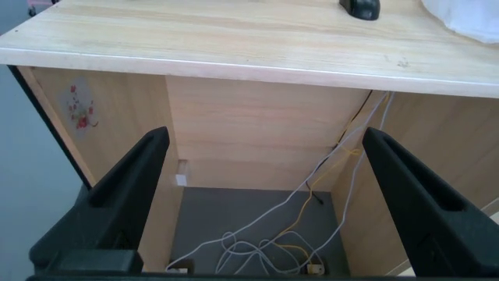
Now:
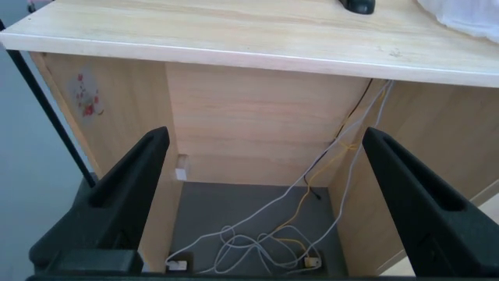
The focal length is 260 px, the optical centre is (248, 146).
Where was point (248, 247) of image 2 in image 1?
[249, 254]
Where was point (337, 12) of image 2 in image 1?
[341, 19]
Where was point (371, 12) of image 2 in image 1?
[376, 17]
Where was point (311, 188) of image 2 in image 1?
[313, 193]
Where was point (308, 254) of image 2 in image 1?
[311, 261]
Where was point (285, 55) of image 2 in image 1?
[286, 67]
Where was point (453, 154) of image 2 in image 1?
[460, 162]
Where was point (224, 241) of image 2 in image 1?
[226, 248]
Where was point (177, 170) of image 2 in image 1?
[177, 176]
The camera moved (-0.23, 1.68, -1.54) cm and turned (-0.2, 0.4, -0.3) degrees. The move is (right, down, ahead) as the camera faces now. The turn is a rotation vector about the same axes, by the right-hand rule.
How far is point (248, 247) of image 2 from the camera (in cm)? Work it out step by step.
In image 1: (249, 254)
Lens distortion: small
With the camera's turn undone = (249, 254) rotated by (0.2, -0.4, 0.3) degrees = (247, 253)
Disparity in y = 253 - 247 = 6 px, too small to triangulate
Depth ≈ 109.4 cm
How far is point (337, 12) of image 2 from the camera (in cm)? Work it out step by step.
In image 1: (341, 19)
Lens distortion: small
With the camera's turn undone = (341, 19) rotated by (0.2, -0.4, 0.3) degrees = (340, 19)
Disparity in y = 19 - 12 = 7 px, too small to triangulate
Depth ≈ 40.7 cm
